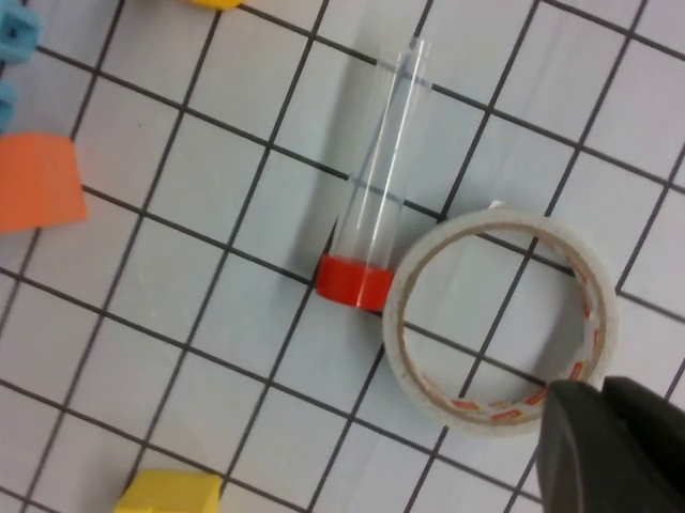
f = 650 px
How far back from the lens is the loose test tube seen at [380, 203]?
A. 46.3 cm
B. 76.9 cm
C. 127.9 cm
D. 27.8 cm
D.
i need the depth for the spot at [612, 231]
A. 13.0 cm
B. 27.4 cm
B.
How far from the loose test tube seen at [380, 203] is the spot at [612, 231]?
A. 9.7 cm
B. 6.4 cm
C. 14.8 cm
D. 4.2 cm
A.
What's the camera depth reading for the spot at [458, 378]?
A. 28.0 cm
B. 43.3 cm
A.
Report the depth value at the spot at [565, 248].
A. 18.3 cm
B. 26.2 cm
B.
